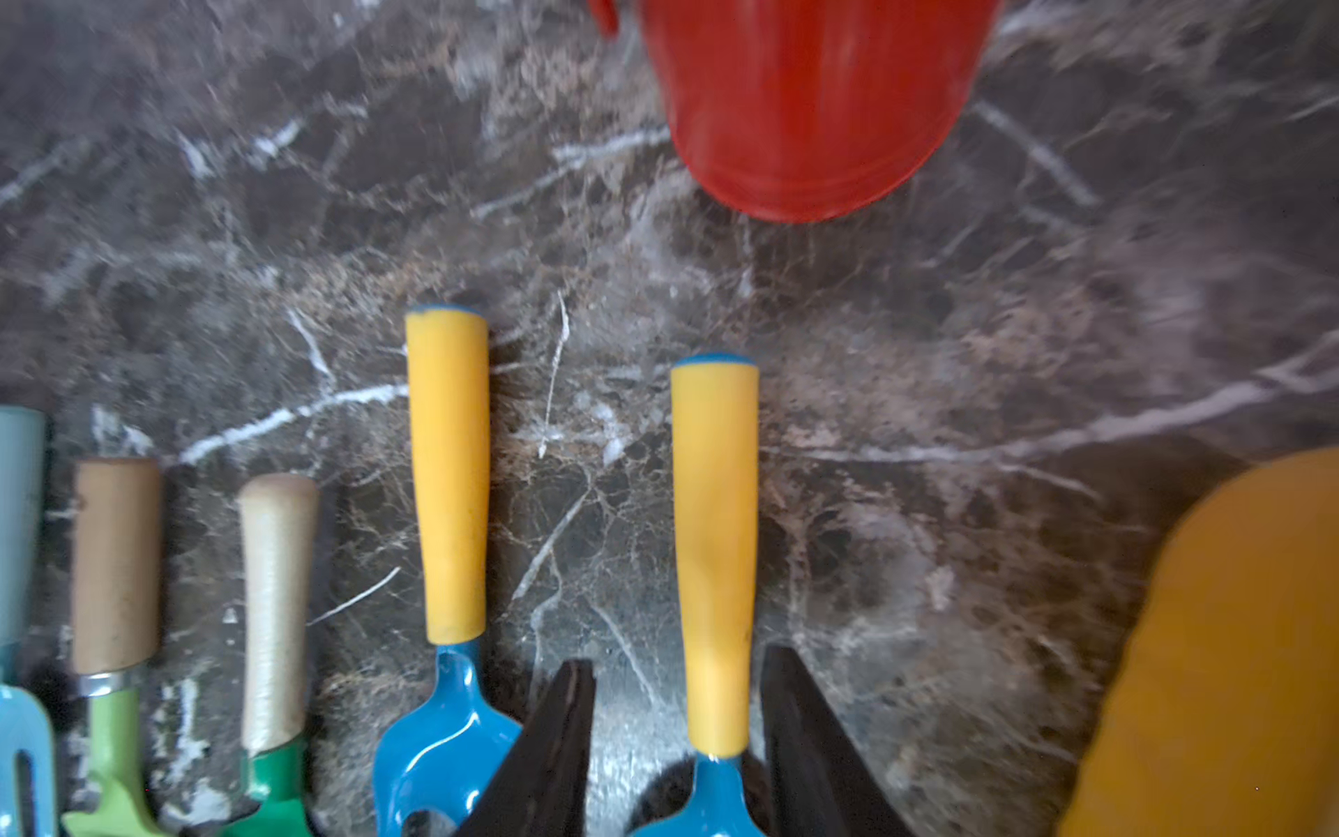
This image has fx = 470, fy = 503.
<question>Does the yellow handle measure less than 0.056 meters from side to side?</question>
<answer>Yes.</answer>
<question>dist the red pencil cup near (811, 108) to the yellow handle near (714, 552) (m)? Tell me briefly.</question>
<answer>Roughly 0.101 meters in a straight line.</answer>
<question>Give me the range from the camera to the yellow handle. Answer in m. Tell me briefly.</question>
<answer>Somewhere near 0.127 meters.</answer>
